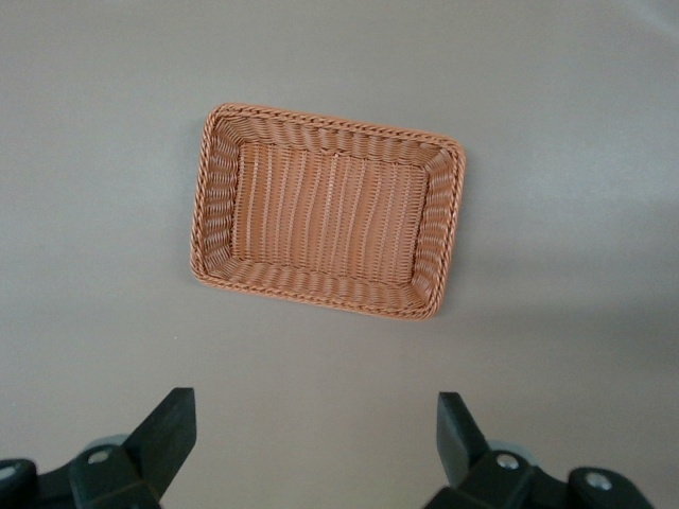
Question: Confirm or deny: the brown basket near x=326, y=211 is wider than 240 millimeters. (Y/N)
Answer: Y

Question: What depth would a depth sensor at the camera report for the brown basket near x=326, y=211, in mm? A rough figure will do. Reply in plain English.
Answer: The distance between the camera and the brown basket near x=326, y=211 comes out to 599 millimeters.

